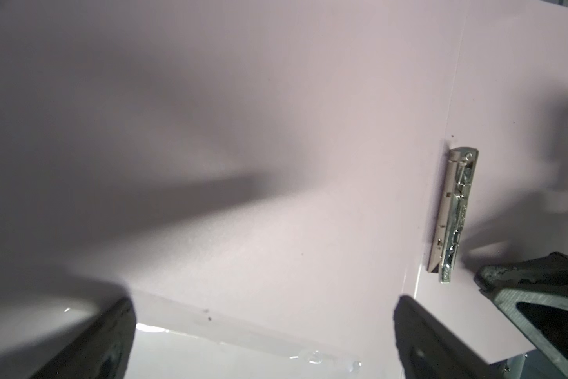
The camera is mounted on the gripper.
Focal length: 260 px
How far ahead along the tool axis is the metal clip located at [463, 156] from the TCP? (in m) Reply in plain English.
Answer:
About 0.114 metres, forward only.
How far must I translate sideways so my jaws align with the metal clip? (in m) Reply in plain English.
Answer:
I'd say 0.151 metres to the right.
